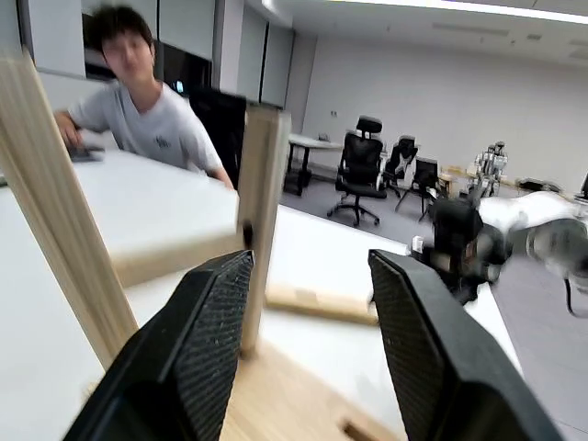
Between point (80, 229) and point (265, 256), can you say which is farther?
point (265, 256)

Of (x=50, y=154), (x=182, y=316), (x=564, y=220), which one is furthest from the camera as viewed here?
(x=564, y=220)

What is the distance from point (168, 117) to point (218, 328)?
47.53 inches

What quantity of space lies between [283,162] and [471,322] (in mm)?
205

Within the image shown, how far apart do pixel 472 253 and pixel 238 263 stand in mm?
244

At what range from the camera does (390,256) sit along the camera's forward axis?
8.8cm

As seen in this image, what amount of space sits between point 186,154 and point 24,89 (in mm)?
1093

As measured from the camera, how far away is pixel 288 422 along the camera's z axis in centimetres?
21.8

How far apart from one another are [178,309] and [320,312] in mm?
335

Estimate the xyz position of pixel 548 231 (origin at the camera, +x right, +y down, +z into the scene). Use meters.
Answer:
(0.285, -0.008, 0.324)

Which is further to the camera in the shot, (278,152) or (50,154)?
(278,152)

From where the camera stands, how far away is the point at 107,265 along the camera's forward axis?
0.147 metres

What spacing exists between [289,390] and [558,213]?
14.02 inches

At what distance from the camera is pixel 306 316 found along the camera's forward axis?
1.251ft

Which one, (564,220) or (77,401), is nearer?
(77,401)

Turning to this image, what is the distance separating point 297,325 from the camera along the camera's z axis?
0.362 m

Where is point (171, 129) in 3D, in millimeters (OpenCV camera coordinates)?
(-505, -420, 1071)

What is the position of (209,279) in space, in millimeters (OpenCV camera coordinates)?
(-24, 10, 71)

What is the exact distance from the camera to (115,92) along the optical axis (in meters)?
1.046

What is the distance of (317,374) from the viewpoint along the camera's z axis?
296mm

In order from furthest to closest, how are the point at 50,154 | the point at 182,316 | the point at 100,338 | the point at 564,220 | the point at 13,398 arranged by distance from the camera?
the point at 564,220
the point at 13,398
the point at 100,338
the point at 50,154
the point at 182,316

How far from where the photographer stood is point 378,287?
91 millimetres

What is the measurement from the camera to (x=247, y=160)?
9.32 inches
